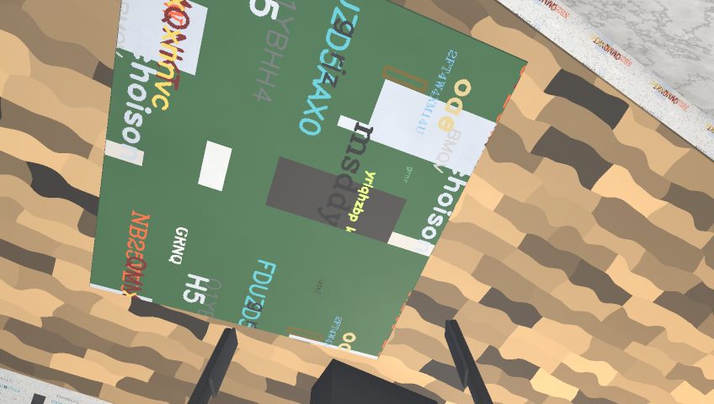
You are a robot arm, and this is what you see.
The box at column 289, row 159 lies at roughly 20.3 centimetres from the camera.
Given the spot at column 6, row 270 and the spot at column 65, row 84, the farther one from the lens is the spot at column 6, row 270.
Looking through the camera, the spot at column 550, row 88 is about 26.0 centimetres away.
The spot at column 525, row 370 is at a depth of 36.6 centimetres.
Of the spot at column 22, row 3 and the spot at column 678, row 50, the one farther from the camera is the spot at column 678, row 50.
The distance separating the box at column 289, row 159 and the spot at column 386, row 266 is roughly 9.7 centimetres.
